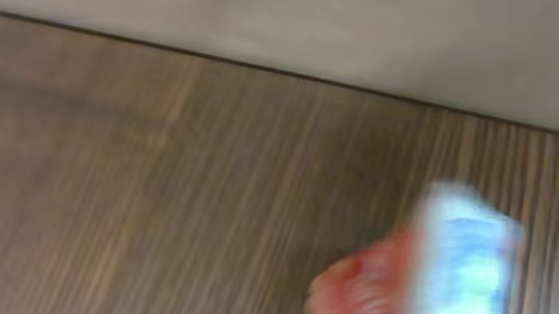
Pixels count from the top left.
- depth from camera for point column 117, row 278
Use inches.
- 7.6 in
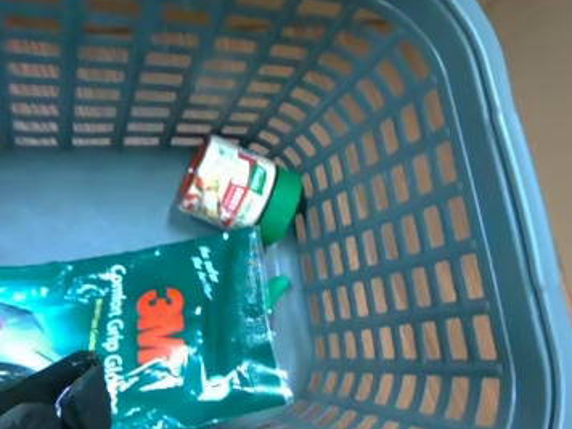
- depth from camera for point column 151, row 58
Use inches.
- 12.6 in
